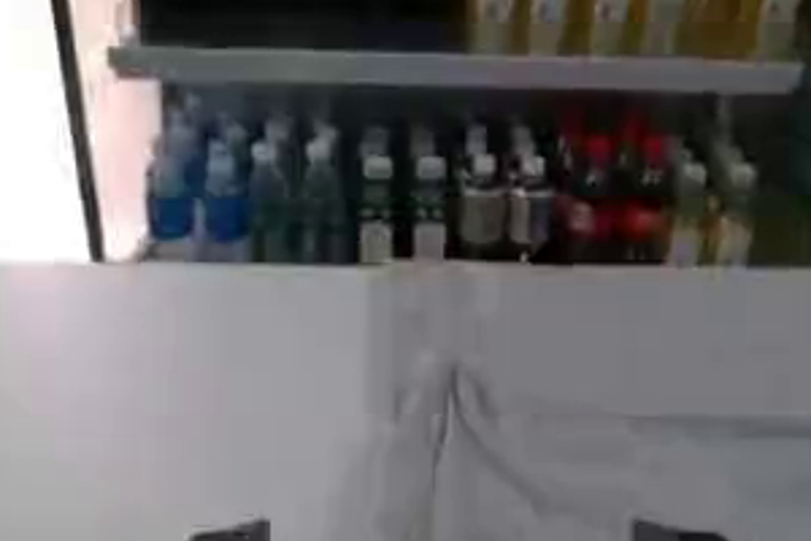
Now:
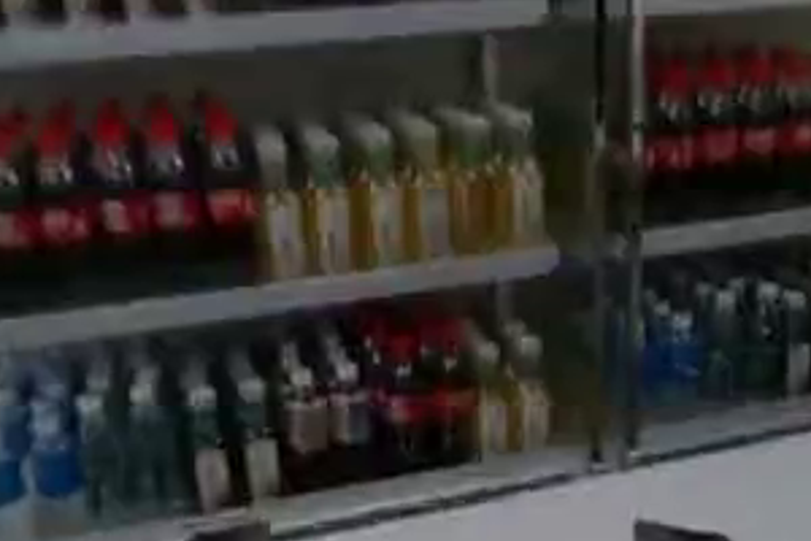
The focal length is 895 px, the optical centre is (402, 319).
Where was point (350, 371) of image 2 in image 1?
[536, 167]
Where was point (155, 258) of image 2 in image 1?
[352, 5]
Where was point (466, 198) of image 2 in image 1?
out of view
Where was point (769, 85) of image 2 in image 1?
out of view
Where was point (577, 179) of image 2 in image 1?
out of view
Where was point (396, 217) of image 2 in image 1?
out of view
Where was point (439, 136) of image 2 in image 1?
out of view
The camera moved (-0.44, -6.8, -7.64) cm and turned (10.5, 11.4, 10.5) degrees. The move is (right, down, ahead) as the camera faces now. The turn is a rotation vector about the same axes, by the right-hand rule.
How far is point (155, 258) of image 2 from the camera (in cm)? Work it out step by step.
In image 1: (352, 5)
Lens distortion: small
Corrected for the turn = (352, 5) rotated by (-10.5, -11.4, -10.5) degrees = (134, 202)
Parallax in y = 202 − 258 = -56 px
Pixels from centre = 202 − 319 = -117 px
Depth = (focal length × move down − pixels from centre × move ahead) ÷ parallax = (895 × (-6.8) − (-117) × (-7.64)) ÷ (-56) = (-6086 − 893.88) ÷ (-56) = -6979.88 ÷ (-56) = 124.6 cm
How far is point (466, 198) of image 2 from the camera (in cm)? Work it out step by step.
In image 1: out of view, so can't triangulate
Depth ≈ 131.3 cm
